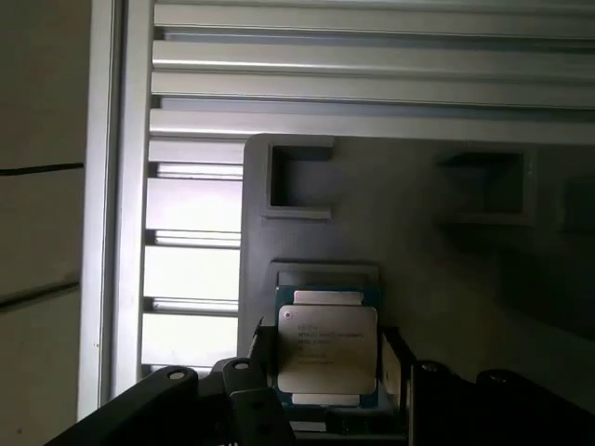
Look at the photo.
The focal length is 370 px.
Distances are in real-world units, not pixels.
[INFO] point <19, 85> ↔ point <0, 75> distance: 6 centimetres.
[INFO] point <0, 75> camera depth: 102 centimetres.
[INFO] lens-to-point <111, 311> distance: 22 centimetres.
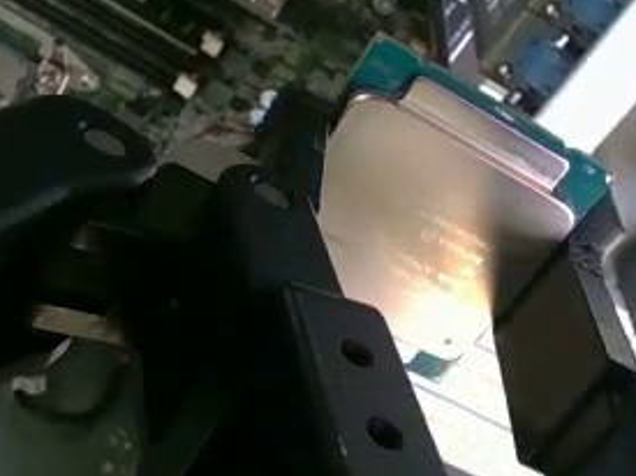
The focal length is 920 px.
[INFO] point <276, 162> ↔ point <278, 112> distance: 2 centimetres.
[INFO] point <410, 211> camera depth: 14 centimetres.
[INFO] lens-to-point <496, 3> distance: 26 centimetres.
